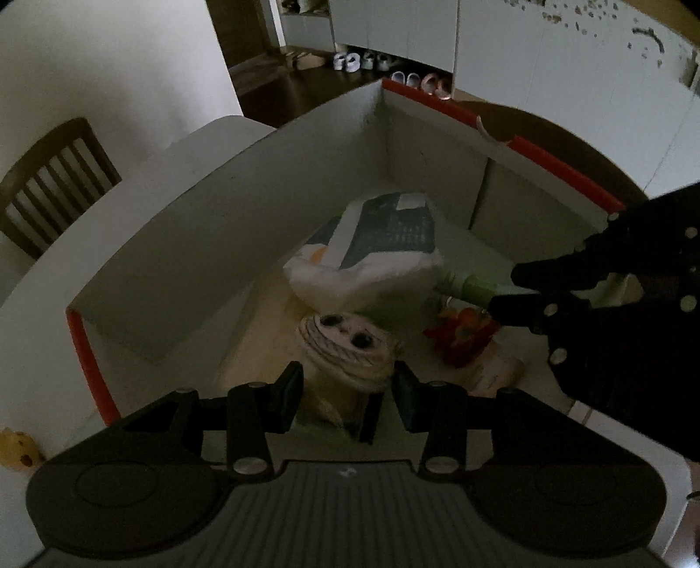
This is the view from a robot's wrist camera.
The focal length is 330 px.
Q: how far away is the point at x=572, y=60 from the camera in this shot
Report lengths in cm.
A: About 93.5 cm.
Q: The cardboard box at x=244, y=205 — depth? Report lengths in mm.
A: 209 mm or so.
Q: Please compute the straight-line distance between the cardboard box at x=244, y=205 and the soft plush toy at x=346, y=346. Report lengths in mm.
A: Best guess: 129 mm.
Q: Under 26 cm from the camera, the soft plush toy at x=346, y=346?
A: yes
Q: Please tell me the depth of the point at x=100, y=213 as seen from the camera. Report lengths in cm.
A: The depth is 34.4 cm.
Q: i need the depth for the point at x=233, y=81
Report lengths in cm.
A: 201.9 cm.
